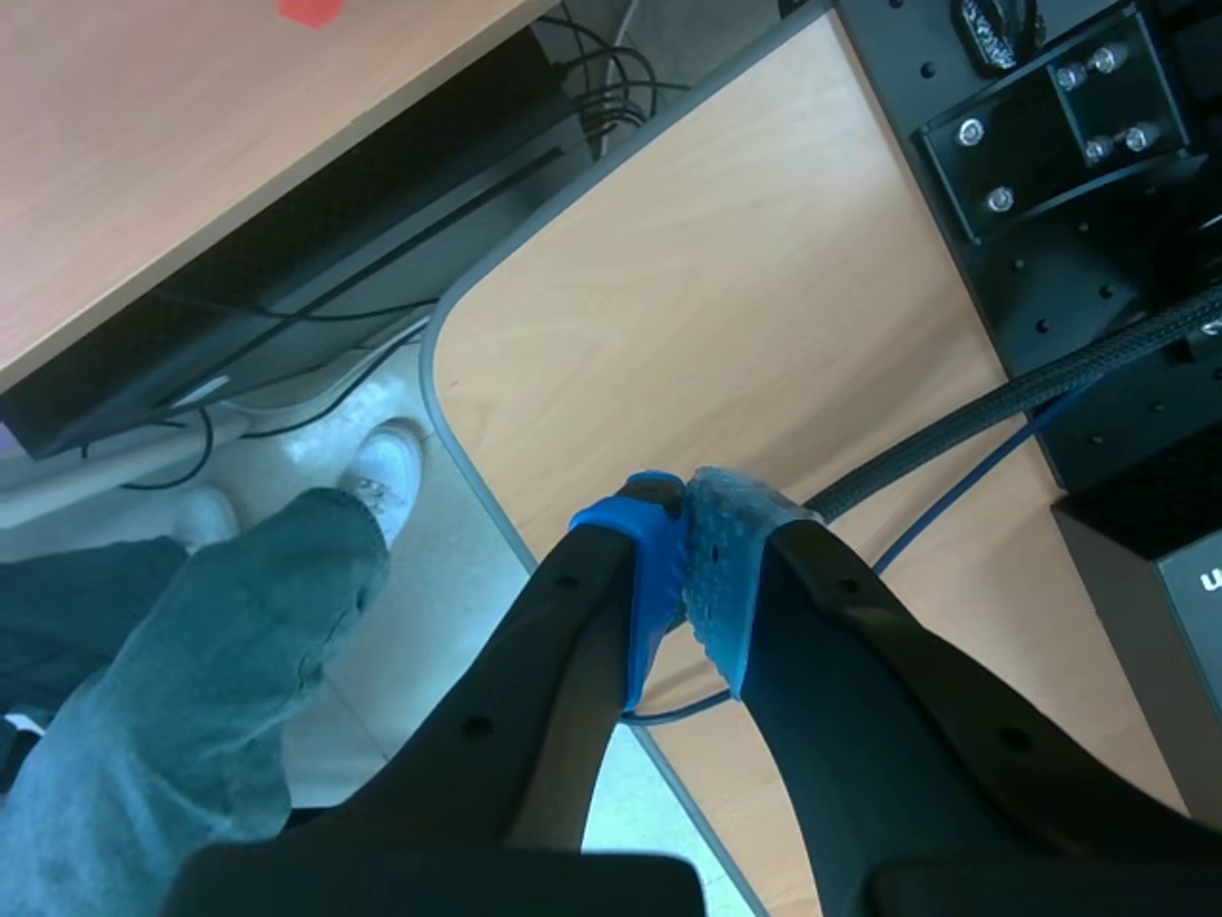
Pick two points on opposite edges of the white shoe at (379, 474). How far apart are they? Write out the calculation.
Real size ≈ 10.1 cm
Edge pixels: (354, 459), (414, 496)
Apparent size = √((414 − 354)² + (496 − 459)²) = 70 px
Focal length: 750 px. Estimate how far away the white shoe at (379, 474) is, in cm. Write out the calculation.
Distance = focal length × real size ÷ apparent size = 750 × 10.1 ÷ 70 = 108.2 cm
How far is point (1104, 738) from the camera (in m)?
0.403
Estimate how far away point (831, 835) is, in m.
0.089
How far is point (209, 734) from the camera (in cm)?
70.9
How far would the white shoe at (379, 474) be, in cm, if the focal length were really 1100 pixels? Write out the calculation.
Distance = focal length × real size ÷ apparent size = 1100 × 10.1 ÷ 70 = 158.7 cm
